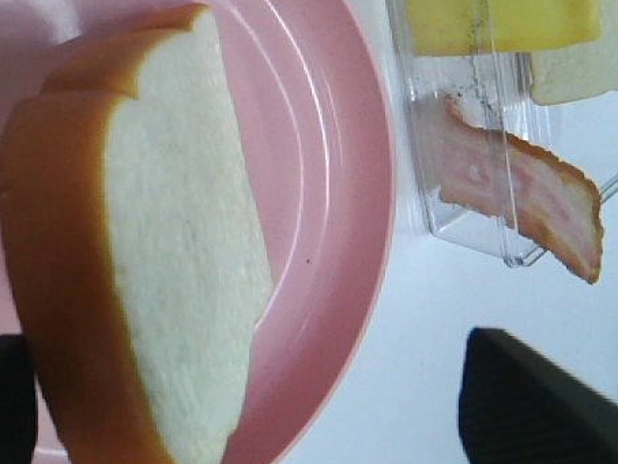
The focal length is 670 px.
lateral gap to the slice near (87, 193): Left 1 inch.
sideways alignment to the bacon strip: Right 5 inches.
